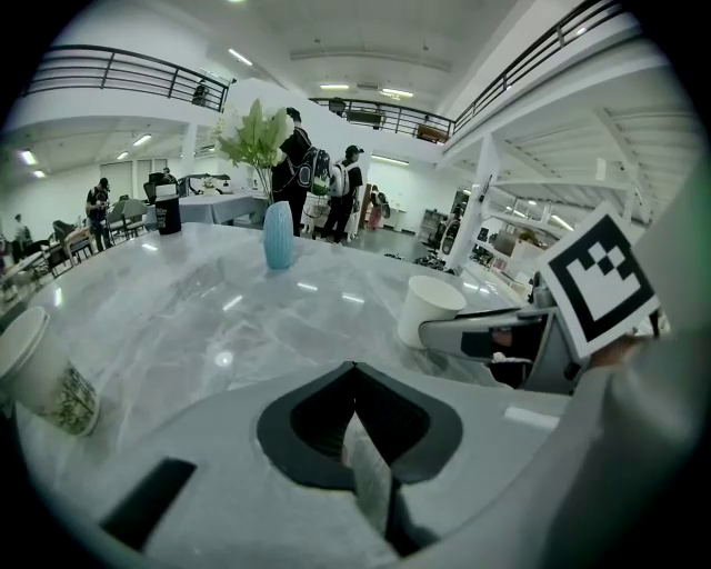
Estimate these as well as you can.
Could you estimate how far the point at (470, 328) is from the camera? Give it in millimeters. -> That's 116 millimeters.
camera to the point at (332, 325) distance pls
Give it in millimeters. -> 210 millimeters from the camera.
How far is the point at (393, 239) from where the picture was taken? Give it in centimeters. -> About 430.3 centimeters from the camera.
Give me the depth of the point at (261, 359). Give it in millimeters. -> It's 145 millimeters away.
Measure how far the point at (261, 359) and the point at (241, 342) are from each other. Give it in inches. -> My estimate is 1.3 inches.
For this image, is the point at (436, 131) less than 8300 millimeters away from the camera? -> yes
